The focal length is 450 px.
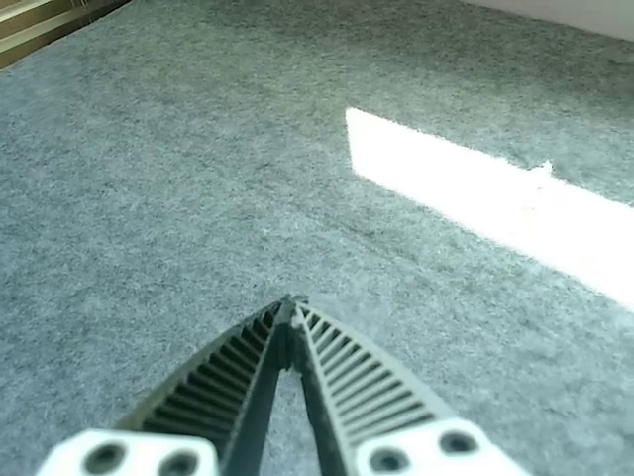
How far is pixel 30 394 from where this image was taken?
20.7 cm

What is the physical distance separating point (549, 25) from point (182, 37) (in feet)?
1.066

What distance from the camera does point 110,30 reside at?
420 millimetres

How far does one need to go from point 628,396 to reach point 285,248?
0.579 ft

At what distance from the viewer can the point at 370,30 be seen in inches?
15.72

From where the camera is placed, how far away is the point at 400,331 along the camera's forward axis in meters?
0.219

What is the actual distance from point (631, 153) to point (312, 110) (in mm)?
215

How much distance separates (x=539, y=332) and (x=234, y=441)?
0.598 feet

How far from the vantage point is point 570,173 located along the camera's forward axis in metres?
0.280

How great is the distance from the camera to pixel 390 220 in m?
0.262

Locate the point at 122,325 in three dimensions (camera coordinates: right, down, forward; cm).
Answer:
(-9.9, 4.4, 22.8)

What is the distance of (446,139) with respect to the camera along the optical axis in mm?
305

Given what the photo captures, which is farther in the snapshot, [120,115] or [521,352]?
[120,115]

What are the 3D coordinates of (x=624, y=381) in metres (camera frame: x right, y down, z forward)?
(0.137, 0.064, 0.199)

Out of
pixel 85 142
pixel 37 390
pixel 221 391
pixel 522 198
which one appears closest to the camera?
pixel 221 391

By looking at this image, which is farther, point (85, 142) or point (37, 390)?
point (85, 142)

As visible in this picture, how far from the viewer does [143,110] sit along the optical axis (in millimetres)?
340

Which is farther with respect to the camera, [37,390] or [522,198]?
[522,198]

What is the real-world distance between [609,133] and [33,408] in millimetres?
371

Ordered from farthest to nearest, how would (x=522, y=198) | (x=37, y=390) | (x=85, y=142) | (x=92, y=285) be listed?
(x=85, y=142)
(x=522, y=198)
(x=92, y=285)
(x=37, y=390)

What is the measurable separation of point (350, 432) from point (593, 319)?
0.188 m

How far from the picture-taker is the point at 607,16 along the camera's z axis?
369 mm

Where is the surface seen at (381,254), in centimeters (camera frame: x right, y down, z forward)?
(3.6, 0.9, 24.8)
